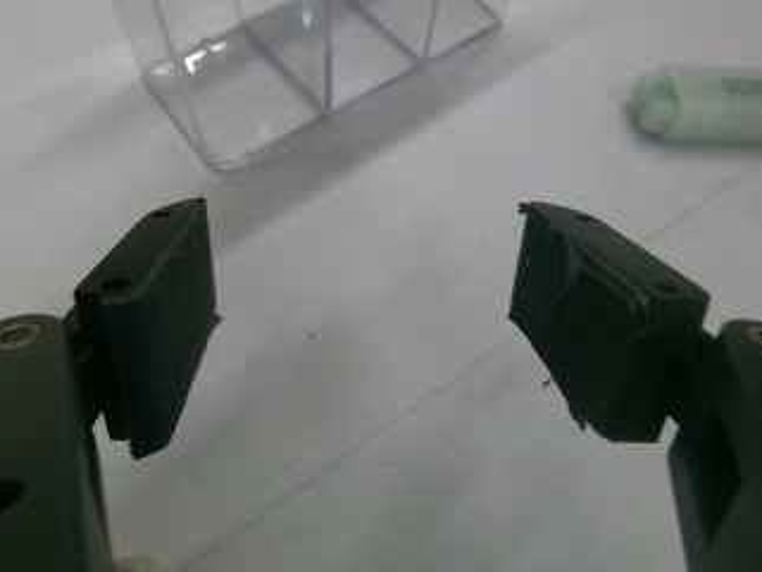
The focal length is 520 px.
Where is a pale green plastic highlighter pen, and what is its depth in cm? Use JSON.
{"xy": [741, 106], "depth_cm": 16.5}
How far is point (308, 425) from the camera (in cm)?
12.9
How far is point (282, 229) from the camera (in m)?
0.155
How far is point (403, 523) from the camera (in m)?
0.120
